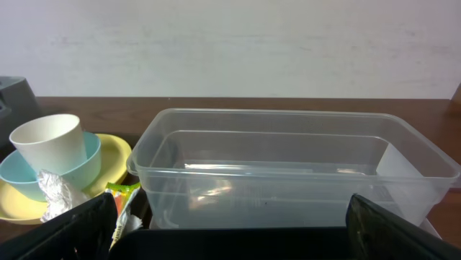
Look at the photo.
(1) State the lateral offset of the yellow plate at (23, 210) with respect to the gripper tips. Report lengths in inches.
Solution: Approximately 10.2in to the left.
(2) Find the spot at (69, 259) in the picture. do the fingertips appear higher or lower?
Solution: In the picture, the fingertips appear higher than the spot at (69, 259).
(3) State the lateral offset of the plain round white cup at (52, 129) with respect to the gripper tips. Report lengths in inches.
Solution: Approximately 9.9in to the left.
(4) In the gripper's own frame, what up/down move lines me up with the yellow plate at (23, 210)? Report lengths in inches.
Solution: The gripper should go 5.7in down.
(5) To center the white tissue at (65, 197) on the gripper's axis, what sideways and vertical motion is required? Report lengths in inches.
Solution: It's 6.9in to the left and 3.9in down.
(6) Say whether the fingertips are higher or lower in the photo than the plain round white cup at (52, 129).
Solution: The fingertips are lower in the photo.
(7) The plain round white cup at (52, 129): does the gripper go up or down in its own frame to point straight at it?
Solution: Move the gripper down.
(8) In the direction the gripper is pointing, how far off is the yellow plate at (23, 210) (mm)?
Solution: That'd be 150mm.
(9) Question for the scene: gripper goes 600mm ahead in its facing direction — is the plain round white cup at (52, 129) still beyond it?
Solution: no
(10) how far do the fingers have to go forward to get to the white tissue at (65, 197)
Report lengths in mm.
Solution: 122mm or so.
